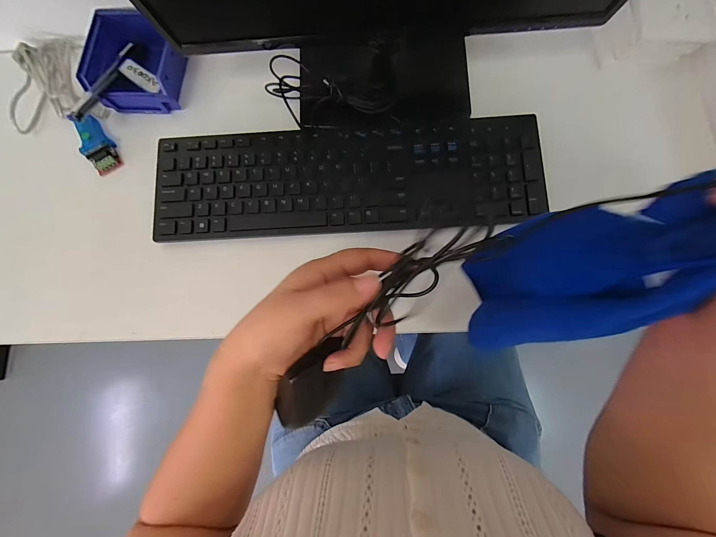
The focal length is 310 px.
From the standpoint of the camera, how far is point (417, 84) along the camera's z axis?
366 mm

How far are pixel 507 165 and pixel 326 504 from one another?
1.178ft

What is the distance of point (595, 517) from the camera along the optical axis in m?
0.276

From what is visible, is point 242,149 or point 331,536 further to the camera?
point 242,149

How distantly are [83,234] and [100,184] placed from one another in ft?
0.211

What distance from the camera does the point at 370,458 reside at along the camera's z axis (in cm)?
25.1

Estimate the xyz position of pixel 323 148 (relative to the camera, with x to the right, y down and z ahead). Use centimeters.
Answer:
(-4.0, -13.8, 35.1)

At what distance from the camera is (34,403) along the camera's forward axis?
1182 mm

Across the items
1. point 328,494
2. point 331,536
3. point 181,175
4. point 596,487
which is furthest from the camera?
point 181,175

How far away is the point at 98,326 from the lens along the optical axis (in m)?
0.365

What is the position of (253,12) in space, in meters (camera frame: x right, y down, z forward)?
(-0.142, -0.347, 0.416)

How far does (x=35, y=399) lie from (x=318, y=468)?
1569 millimetres

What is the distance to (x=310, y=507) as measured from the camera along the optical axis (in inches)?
8.56

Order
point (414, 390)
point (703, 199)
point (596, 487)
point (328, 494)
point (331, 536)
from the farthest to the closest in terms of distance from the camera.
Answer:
point (414, 390)
point (596, 487)
point (328, 494)
point (331, 536)
point (703, 199)

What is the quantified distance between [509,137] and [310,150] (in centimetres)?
22.5

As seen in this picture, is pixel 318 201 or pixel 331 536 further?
pixel 318 201

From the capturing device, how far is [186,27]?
1.301 ft

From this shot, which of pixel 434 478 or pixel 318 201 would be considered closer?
pixel 434 478

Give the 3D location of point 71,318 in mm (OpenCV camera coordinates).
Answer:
(-329, 57, 352)

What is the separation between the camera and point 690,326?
169 millimetres

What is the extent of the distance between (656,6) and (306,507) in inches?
23.58

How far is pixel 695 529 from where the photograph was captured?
219 mm

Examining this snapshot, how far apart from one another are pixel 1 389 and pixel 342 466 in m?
1.525
